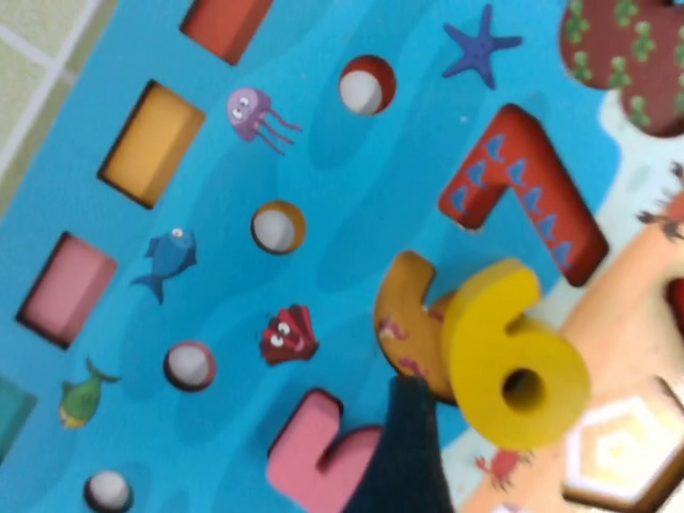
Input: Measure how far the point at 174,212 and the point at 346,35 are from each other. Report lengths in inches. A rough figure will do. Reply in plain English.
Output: They're about 2 inches apart.
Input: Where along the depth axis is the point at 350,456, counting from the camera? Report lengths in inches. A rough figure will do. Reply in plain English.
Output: The point at 350,456 sits about 6 inches away.
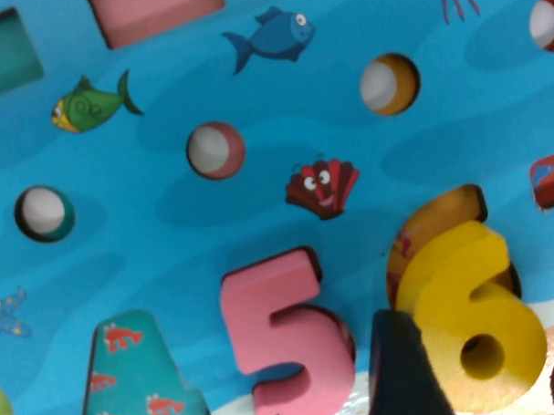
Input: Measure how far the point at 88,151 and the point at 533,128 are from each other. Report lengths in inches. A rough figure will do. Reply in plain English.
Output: They're about 4 inches apart.
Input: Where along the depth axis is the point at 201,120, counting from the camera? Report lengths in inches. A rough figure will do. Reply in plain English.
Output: The point at 201,120 sits about 5 inches away.
